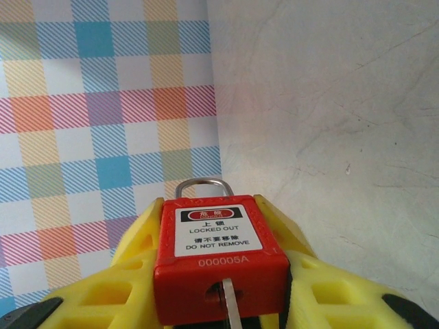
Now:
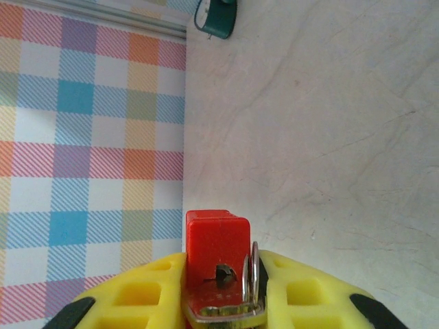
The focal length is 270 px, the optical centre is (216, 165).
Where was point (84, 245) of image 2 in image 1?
[130, 186]
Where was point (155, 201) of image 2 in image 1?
[191, 140]
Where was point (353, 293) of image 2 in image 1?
on the gripper
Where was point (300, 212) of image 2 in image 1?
[333, 143]
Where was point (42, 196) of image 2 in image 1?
[84, 145]
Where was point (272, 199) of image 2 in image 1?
[302, 130]
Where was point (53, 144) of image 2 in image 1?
[83, 93]
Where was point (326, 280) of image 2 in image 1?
on the gripper
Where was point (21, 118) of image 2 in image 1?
[49, 71]
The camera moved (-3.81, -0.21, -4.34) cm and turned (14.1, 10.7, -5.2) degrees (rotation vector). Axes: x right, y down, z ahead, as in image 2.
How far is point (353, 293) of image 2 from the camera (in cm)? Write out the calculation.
Same point in image 1: it moves with the camera, so can't triangulate
Depth ≈ 6.4 cm
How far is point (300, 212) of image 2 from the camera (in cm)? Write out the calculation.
Same point in image 1: (333, 143)
Lens distortion: small
With the camera's turn undone = (333, 143) rotated by (-14.1, -10.7, 5.2) degrees = (277, 217)
Shift in x = 277 − 300 = -23 px
Pixels from centre = 277 − 216 = 61 px
Depth = (focal length × move right − pixels from centre × move ahead) ÷ shift = (270 × (-3.81) − 61 × (-4.34)) ÷ (-23) = (-1028.7 − (-264.74)) ÷ (-23) = -763.96 ÷ (-23) = 33.2 cm
